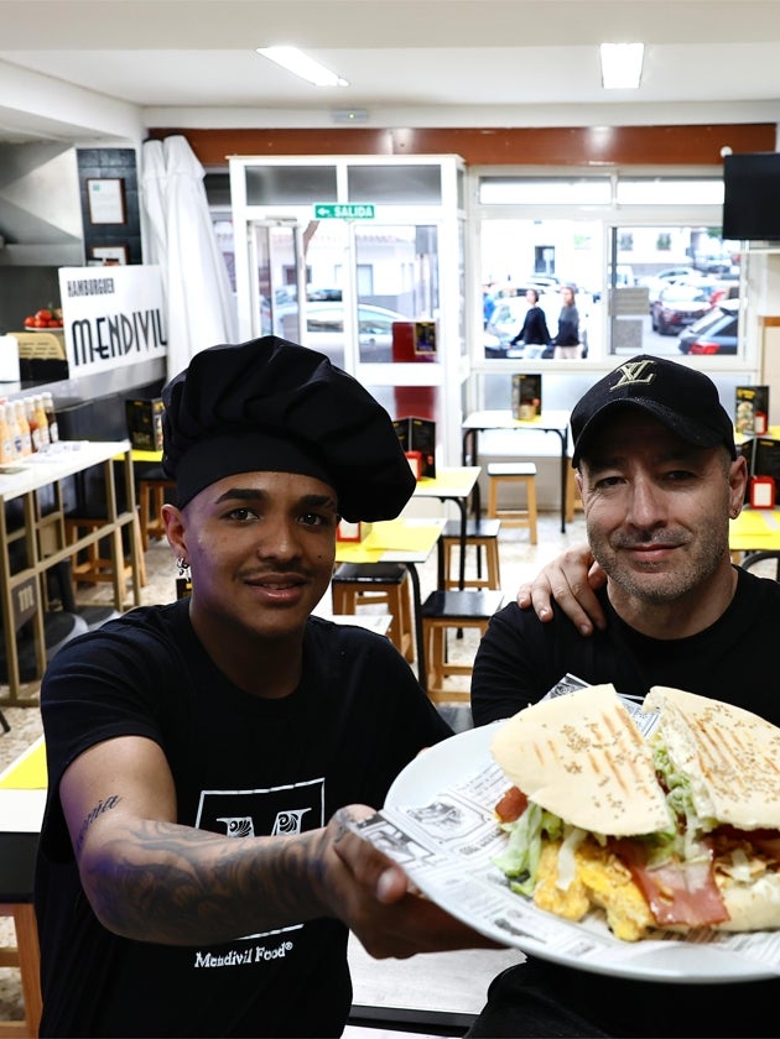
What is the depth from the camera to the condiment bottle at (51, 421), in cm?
647.7
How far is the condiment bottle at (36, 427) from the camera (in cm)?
628.1
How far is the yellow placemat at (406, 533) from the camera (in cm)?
503.5
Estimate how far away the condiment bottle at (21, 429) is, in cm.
612.1
